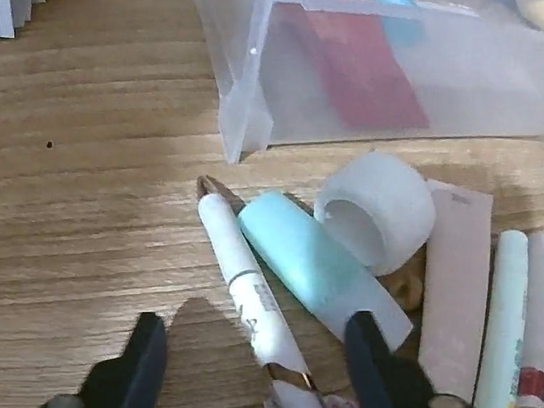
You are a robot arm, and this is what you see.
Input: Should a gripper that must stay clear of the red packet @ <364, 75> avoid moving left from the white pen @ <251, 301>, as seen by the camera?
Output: no
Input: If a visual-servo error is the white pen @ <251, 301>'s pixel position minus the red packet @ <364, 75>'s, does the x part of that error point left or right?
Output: left
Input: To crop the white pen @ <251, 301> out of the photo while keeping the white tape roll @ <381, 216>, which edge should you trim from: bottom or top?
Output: bottom
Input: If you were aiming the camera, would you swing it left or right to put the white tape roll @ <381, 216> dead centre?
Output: right
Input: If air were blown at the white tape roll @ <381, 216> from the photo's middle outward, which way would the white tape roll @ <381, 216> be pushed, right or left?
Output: right
